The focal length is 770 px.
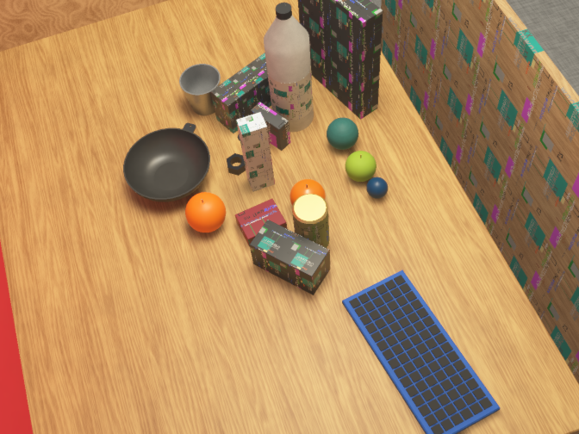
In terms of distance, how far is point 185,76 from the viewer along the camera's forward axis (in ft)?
5.460

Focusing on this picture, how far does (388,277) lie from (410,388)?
0.217 m

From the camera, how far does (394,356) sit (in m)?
1.359

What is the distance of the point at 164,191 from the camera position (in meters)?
1.590

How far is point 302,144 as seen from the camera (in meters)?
1.638

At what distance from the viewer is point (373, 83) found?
159.3 cm

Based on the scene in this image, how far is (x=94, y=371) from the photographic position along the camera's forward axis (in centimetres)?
139.3

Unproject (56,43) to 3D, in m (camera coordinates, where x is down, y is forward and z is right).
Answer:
(-0.422, 1.850, -0.566)

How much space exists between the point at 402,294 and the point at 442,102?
74.6 centimetres

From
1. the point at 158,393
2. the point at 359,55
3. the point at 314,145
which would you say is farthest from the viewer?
the point at 314,145

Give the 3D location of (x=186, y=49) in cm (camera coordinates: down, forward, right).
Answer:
(-39.5, 180.9, -24.3)

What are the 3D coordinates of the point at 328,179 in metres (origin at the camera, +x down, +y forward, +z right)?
(-0.077, 1.585, 0.080)

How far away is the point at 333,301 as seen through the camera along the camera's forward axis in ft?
4.719

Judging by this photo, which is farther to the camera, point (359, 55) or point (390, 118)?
point (390, 118)

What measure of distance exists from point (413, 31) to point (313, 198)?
0.814 metres

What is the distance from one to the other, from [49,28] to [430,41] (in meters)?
0.939

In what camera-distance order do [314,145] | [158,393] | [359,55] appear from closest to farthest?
[158,393] < [359,55] < [314,145]

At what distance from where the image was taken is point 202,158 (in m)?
1.605

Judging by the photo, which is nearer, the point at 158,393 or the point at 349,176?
the point at 158,393

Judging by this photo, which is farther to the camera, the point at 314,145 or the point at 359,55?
the point at 314,145

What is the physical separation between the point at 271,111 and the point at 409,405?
65.2 cm

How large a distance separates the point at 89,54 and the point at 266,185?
0.591 meters

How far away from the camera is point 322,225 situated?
4.633 feet
